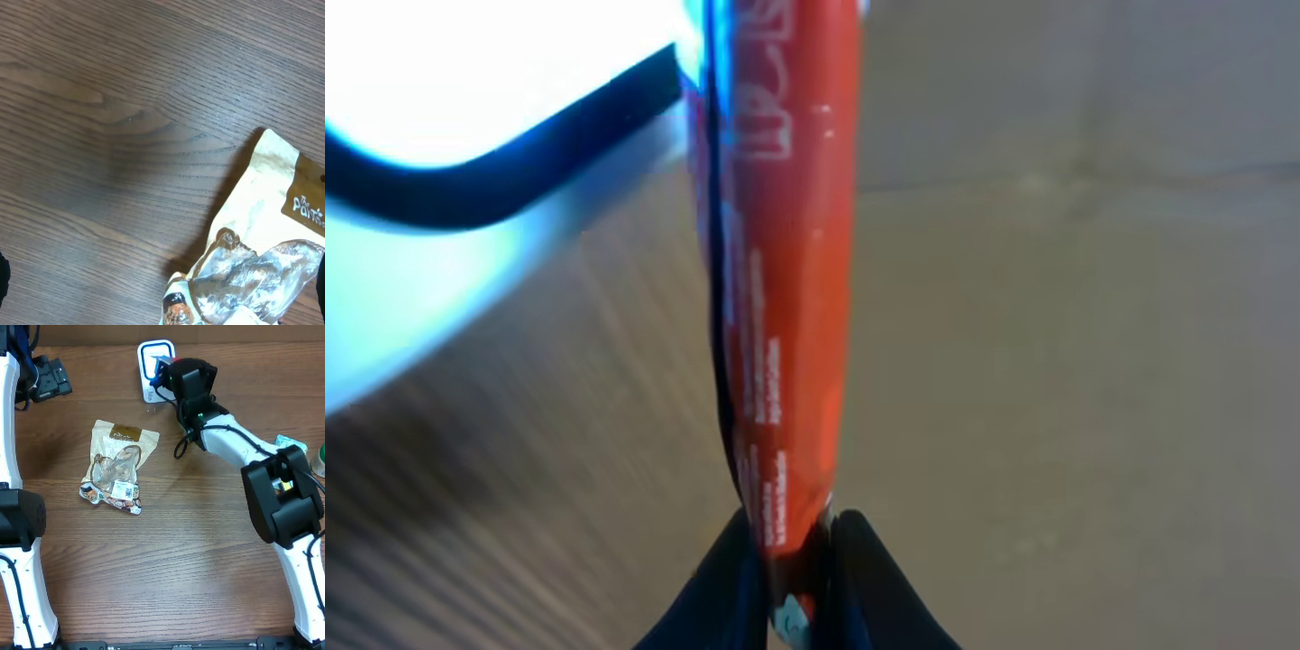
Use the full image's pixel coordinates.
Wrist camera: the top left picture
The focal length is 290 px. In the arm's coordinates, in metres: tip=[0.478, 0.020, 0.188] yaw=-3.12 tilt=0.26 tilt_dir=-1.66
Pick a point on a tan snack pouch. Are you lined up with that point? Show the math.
Tan snack pouch: pixel (300, 217)
Spot straight below the gripper: (150, 158)
Error right in the image ≈ 0.137 m
Error up in the image ≈ -0.045 m
Image right, in the arm's axes = (cos(yaw), sin(yaw)) = (cos(-3.12), sin(-3.12)) = (-1.000, -0.022)
Image up, in the arm's axes = (-sin(yaw), cos(yaw)) = (0.022, -1.000)
Move = error right × image right + error up × image up = 0.137 × (-1.000, -0.022) + (-0.045) × (0.022, -1.000) = (-0.138, 0.042) m
Target = tip + move = (0.478, 0.020) + (-0.138, 0.042) = (0.340, 0.062) m
Length of the move = √((-0.138)² + 0.042²) = 0.144 m
Lined up (within 0.02 m)? 0.144 ≥ 0.02, so no
